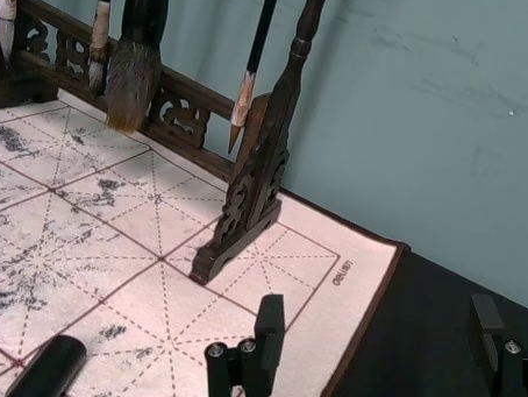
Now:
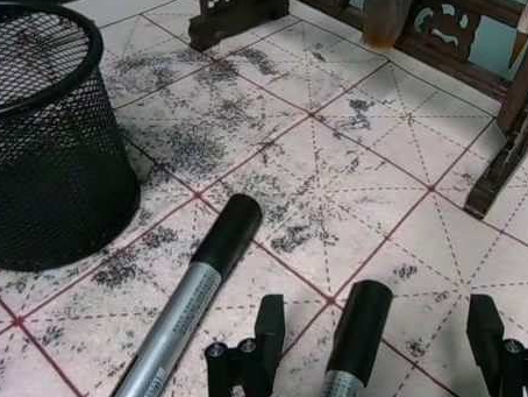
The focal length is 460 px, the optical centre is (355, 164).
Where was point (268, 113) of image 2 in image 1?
[1, 186]
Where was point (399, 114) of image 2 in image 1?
[148, 195]
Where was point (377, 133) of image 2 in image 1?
[119, 209]
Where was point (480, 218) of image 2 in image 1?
[203, 284]
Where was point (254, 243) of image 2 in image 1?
out of view
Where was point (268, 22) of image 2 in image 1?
[30, 104]
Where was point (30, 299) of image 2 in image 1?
out of view
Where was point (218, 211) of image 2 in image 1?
out of view
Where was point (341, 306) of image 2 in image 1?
[28, 367]
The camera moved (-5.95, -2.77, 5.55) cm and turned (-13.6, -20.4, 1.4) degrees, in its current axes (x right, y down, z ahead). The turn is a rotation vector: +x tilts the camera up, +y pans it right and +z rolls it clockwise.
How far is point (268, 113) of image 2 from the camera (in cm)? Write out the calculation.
Same point in image 1: (1, 186)
Lens distortion: too large to triangulate
Estimated depth ≈ 31.4 cm
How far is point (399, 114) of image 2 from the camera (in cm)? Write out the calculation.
Same point in image 1: (148, 195)
Lens distortion: small
With the camera's turn undone = (148, 195) rotated by (13.6, 20.4, -1.4) degrees = (323, 89)
Disparity in x = 323 - 399 = -76 px
Pixels from centre = 323 - 355 = -32 px
Depth = (focal length * move right - pixels from centre * move ahead) / disparity = (460 * (-5.95) - (-32) * 5.55) / (-76) = (-2737 - (-177.6)) / (-76) = -2559.4 / (-76) = 33.7 cm
